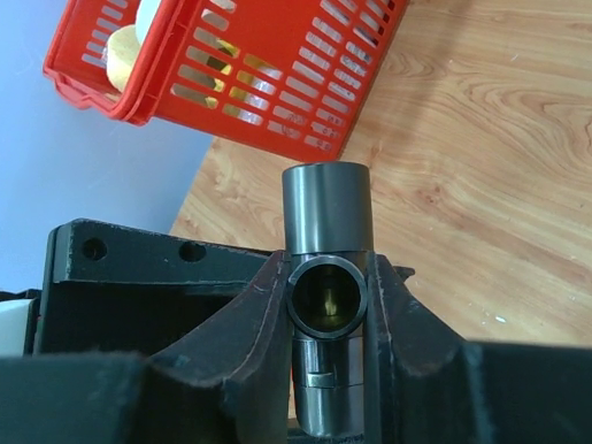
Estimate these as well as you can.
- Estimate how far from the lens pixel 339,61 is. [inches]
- Its depth is about 19.0in.
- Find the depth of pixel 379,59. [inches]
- 20.2in.
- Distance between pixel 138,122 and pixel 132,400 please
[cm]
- About 35.7cm.
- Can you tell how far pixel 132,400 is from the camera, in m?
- Maybe 0.040m.
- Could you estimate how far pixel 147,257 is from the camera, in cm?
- It's roughly 17.6cm from the lens.
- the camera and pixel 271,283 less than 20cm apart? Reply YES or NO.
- YES
